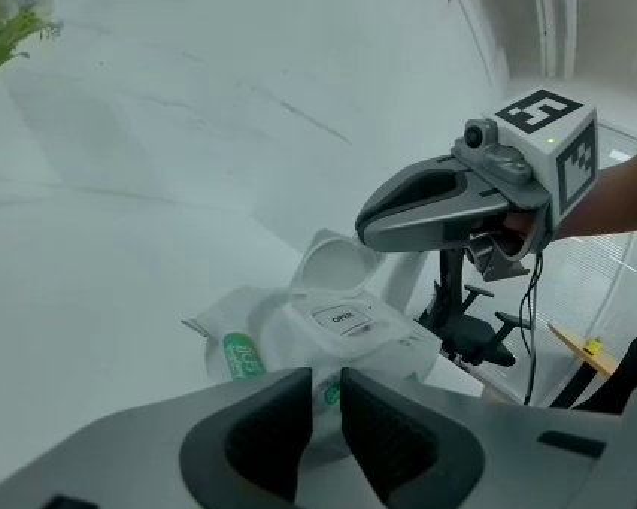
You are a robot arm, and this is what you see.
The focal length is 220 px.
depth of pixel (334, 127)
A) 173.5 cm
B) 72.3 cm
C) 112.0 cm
B
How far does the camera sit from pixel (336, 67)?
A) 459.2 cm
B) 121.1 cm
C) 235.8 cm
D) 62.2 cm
D
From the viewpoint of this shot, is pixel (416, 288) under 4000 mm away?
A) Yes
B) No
A
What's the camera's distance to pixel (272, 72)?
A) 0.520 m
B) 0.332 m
A
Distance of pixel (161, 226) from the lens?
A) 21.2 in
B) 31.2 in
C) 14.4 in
C
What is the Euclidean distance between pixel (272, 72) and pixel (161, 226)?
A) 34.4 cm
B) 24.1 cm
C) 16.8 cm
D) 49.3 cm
D
